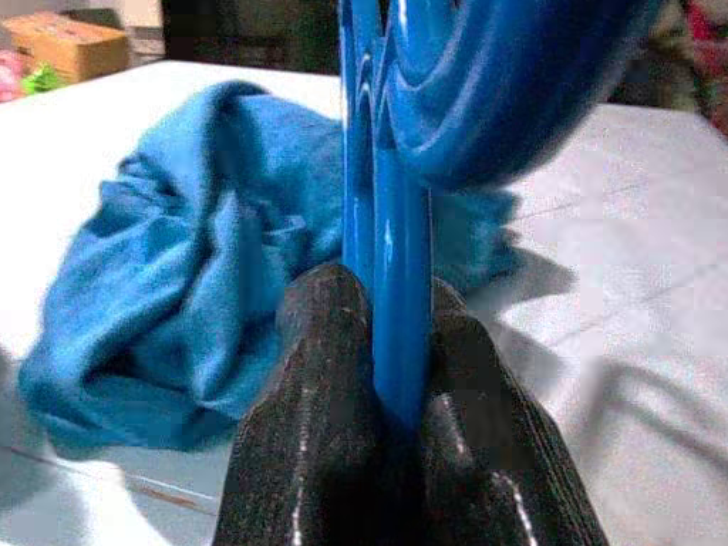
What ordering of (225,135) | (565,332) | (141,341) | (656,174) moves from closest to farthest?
(141,341) → (225,135) → (565,332) → (656,174)

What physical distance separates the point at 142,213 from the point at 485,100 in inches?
7.93

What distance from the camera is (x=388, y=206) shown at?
0.065 metres

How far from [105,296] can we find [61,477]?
0.061 meters

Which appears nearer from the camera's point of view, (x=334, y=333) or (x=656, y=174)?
(x=334, y=333)

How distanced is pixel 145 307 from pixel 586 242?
0.298m

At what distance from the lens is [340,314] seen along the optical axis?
70 millimetres

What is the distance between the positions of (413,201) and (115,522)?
155 mm

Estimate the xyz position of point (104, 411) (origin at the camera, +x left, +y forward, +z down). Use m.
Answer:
(0.081, 0.174, 0.043)

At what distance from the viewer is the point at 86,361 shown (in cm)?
17.0

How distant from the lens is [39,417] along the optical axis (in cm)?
18.6

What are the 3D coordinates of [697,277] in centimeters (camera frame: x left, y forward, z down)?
(-19.9, 35.4, 0.3)

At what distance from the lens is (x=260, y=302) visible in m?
0.188

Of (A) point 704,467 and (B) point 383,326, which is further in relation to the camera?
(A) point 704,467

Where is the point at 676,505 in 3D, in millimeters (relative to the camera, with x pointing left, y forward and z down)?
(-106, 201, 79)

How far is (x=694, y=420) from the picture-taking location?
239 millimetres

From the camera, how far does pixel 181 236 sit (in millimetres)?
211

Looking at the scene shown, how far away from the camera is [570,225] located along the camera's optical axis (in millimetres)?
406

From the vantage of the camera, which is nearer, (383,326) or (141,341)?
(383,326)

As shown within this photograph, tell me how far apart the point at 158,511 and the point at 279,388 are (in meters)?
0.137

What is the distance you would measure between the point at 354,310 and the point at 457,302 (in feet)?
0.056

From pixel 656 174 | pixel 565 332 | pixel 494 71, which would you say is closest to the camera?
pixel 494 71

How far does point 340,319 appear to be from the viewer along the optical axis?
6.9 cm
